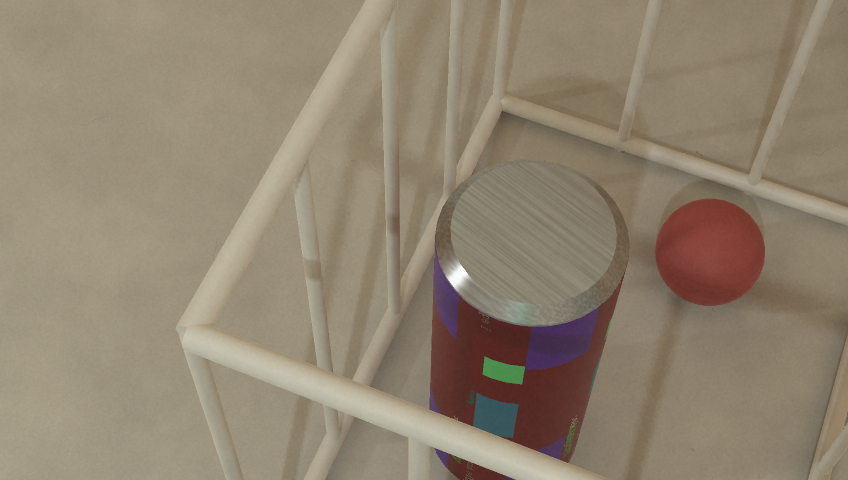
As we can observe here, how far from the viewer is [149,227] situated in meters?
0.508

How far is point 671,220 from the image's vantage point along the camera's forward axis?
1.561 ft

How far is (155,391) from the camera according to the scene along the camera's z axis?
471 millimetres

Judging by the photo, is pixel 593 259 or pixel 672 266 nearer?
pixel 593 259

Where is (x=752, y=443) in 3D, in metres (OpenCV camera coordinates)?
(0.117, 0.073, 0.463)

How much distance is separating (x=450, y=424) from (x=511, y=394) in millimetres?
113

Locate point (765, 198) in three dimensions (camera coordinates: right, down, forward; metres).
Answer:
(0.135, -0.016, 0.514)

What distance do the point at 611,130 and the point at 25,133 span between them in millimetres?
239

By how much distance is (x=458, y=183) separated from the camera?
0.511 metres

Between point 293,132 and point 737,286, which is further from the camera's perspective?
point 737,286

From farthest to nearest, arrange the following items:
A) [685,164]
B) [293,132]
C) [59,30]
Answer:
[59,30] → [685,164] → [293,132]

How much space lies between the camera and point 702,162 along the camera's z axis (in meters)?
0.517

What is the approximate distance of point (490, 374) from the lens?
1.215 feet

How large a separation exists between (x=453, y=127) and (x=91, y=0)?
199mm

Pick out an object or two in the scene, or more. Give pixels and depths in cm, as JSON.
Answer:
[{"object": "ball", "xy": [710, 252], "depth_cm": 46.2}]

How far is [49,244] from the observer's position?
50.3 centimetres

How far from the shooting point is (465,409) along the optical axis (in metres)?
0.399

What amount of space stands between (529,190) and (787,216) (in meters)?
0.194
